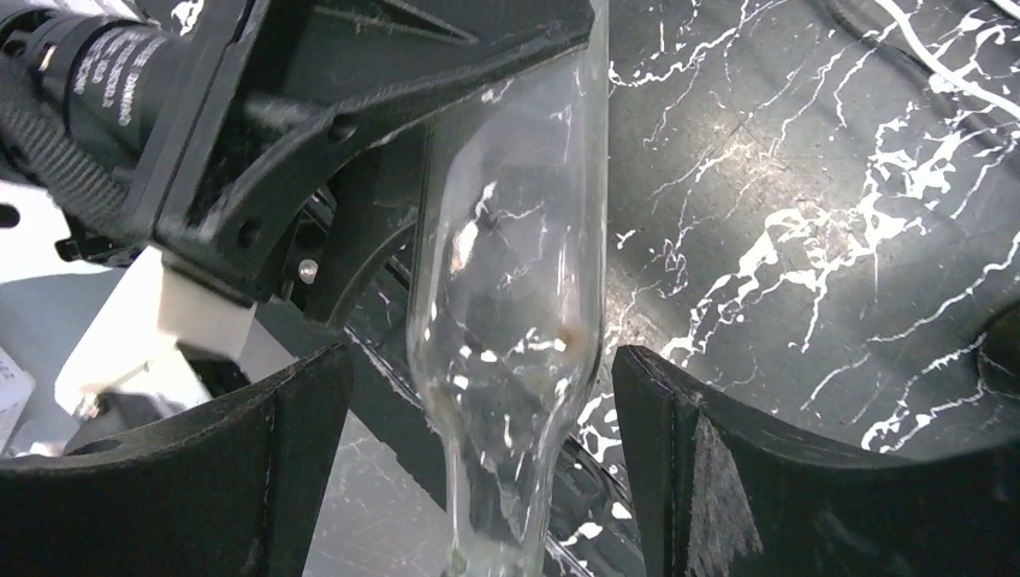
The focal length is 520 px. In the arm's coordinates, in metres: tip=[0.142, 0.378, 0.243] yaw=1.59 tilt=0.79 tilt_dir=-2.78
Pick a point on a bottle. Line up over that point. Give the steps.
Bottle: pixel (508, 301)
Going straight down, the gripper lands at: (483, 355)
Offset right in the picture ≈ 0.010 m
Offset up in the picture ≈ 0.018 m
Picture right, in the arm's axes = (cos(yaw), sin(yaw)) = (cos(1.59), sin(1.59)) = (-0.019, 1.000)
Picture up, in the arm's axes = (-sin(yaw), cos(yaw)) = (-1.000, -0.019)
Move = offset right · picture right + offset up · picture up = 0.010 · (-0.019, 1.000) + 0.018 · (-1.000, -0.019) = (-0.018, 0.010) m
Target = tip + move = (0.142, 0.378) + (-0.018, 0.010) = (0.124, 0.388) m
Length of the move = √((-0.018)² + 0.010²) = 0.021 m
Lined up to begin with (within 0.02 m)? 0.021 ≥ 0.02, so no
